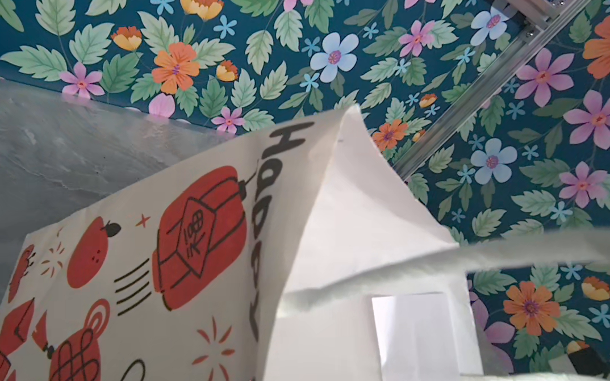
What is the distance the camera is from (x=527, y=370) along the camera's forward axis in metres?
0.736

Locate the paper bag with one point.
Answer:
[149, 288]

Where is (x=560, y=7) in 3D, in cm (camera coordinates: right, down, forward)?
(44.4, -30.3, 73.5)

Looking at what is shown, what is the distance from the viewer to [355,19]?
0.628 metres

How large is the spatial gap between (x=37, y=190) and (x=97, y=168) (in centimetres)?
7.8

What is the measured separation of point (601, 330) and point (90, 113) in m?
0.854

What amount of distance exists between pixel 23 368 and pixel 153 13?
0.458 metres

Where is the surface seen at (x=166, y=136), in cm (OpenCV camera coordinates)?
(-21.8, -7.8, 56.7)

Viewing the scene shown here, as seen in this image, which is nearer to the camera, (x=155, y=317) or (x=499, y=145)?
(x=155, y=317)

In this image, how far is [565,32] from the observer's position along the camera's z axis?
751mm

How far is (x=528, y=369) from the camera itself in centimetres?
73.5

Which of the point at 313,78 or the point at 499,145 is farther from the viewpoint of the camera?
the point at 499,145

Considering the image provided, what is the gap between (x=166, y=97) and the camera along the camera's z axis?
1.959ft

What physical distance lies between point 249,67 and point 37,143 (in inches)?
12.91

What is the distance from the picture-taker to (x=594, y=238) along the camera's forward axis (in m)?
0.082

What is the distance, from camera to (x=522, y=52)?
780mm

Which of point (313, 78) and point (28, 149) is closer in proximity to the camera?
point (28, 149)

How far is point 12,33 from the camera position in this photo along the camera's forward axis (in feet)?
1.466
